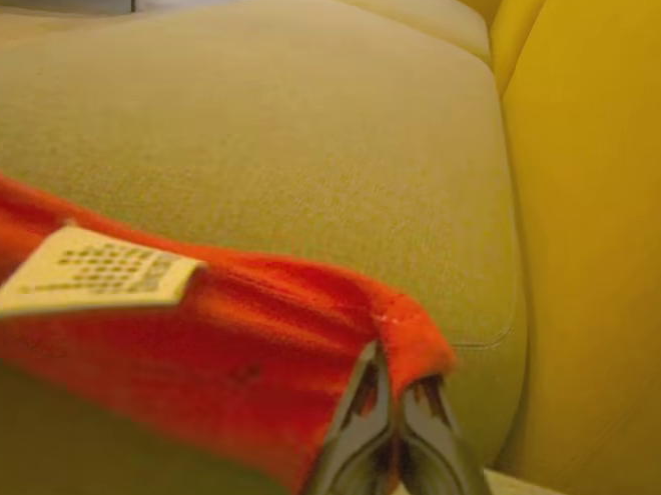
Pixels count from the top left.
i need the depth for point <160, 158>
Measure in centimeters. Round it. 36 centimetres.
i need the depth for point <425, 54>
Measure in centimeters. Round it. 93 centimetres.
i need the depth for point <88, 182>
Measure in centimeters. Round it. 33 centimetres.
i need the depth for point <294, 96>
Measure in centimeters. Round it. 53 centimetres.
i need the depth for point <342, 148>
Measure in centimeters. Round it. 45 centimetres.
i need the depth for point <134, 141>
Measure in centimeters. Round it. 37 centimetres.
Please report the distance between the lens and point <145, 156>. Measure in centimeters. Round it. 36 centimetres.
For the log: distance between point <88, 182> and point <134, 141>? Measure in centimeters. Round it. 6 centimetres.
